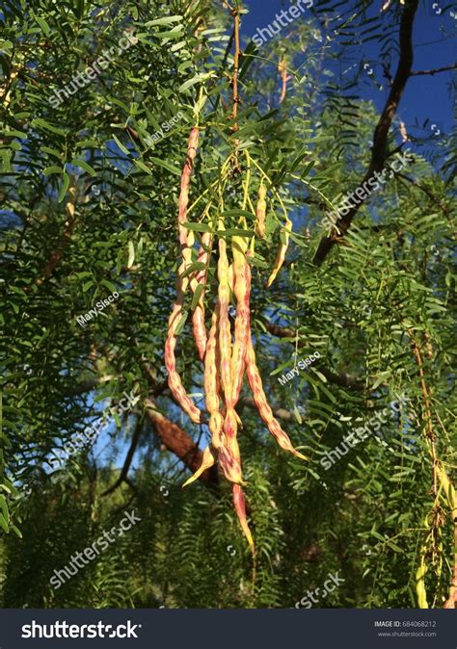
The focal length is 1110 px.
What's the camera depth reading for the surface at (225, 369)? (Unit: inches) 24.4 in.
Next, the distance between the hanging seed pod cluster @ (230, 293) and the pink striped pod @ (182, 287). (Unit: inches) 1.2 in.
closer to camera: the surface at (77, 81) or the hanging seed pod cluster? The hanging seed pod cluster.
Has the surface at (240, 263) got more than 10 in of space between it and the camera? Yes.
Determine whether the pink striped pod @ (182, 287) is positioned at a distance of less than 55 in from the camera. Yes.
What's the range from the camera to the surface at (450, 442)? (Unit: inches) 36.8 in.
